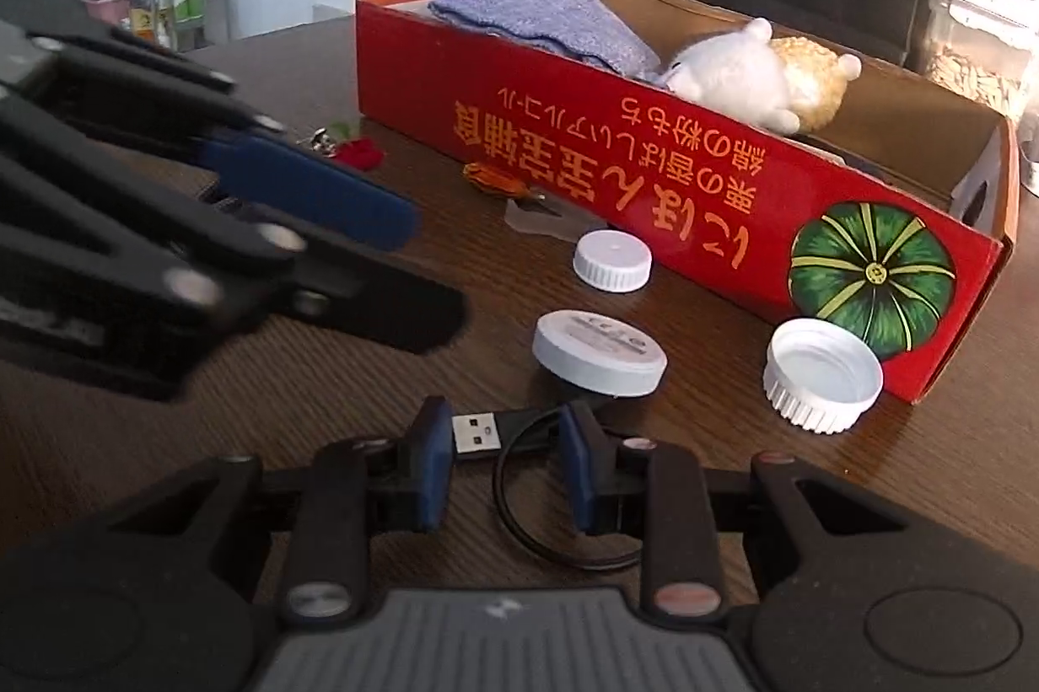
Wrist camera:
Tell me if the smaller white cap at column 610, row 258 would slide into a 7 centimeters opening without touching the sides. yes
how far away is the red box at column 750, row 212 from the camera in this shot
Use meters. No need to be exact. about 0.21 meters
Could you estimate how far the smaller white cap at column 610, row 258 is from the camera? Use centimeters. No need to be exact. about 23 centimeters
